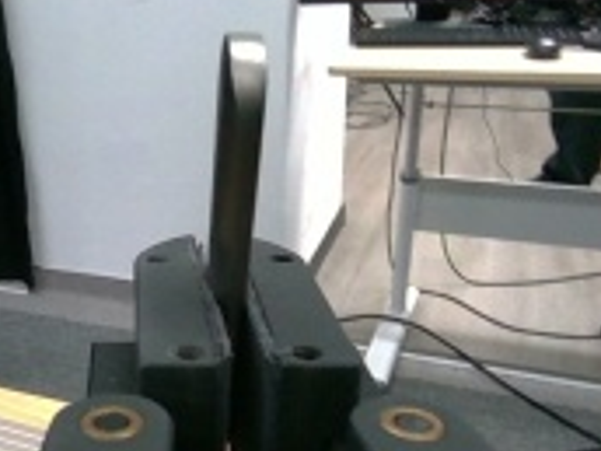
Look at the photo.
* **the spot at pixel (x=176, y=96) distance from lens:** 189.4 cm
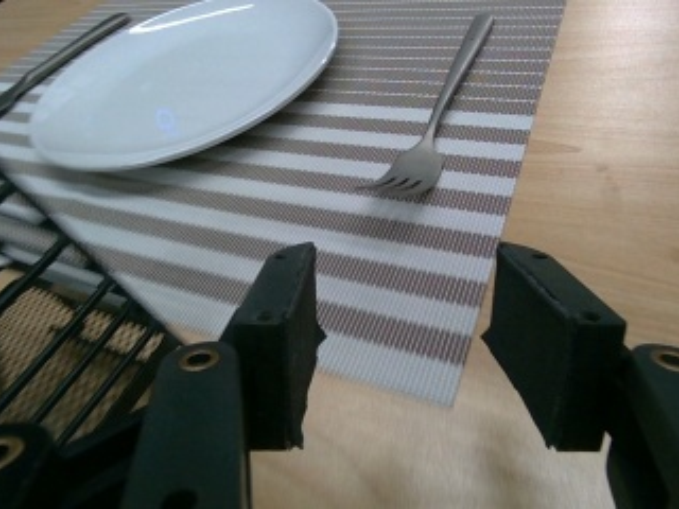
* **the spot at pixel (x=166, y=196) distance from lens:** 24.2 cm
